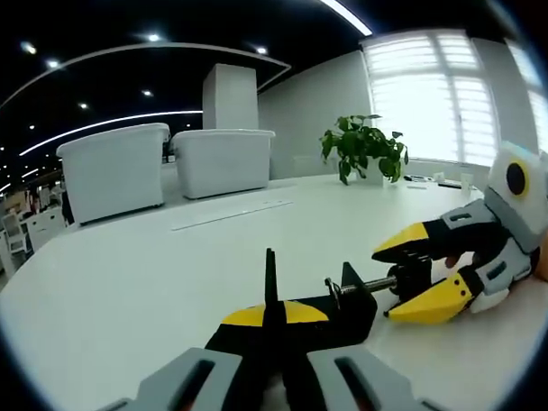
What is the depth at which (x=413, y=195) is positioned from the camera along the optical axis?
21.26 inches

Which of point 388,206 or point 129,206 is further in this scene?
point 129,206

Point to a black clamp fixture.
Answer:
(342, 307)

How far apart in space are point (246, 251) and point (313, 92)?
3.32 m

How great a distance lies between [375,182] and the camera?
0.78 m

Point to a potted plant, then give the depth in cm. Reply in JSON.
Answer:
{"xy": [364, 145], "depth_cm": 72.3}

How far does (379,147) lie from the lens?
2.284ft

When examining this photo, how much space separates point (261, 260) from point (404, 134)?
2.47 m

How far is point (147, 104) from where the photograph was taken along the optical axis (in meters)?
3.26

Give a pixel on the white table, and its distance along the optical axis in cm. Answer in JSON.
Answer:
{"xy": [134, 280], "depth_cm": 16.1}

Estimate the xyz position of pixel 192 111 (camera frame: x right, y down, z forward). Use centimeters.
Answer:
(-209.0, -242.9, 414.8)

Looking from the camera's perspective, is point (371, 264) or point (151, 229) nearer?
point (371, 264)

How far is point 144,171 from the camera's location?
50.9 cm

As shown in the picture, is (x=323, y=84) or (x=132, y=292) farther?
(x=323, y=84)

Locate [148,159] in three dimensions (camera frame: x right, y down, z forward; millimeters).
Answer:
(-404, -152, 504)

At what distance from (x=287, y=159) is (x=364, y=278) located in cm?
362.6

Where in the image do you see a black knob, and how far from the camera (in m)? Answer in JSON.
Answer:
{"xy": [421, 273], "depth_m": 0.091}

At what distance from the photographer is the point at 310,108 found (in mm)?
2928

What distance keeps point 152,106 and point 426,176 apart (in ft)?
17.71

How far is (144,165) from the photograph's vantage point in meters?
0.50

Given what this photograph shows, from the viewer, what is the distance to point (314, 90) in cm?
276.8
